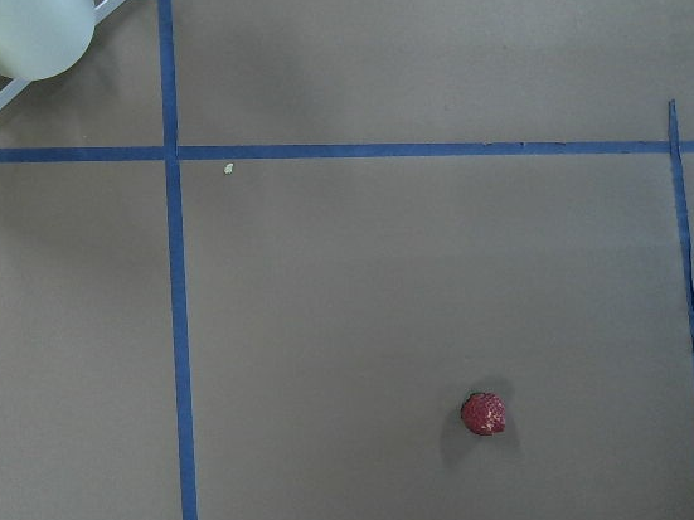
Query: Judging by the image, how wide do you think the strawberry is in centimetres?
Result: 2.9
Query: So how far away from us is the strawberry in this picture in centimetres?
Result: 40.7
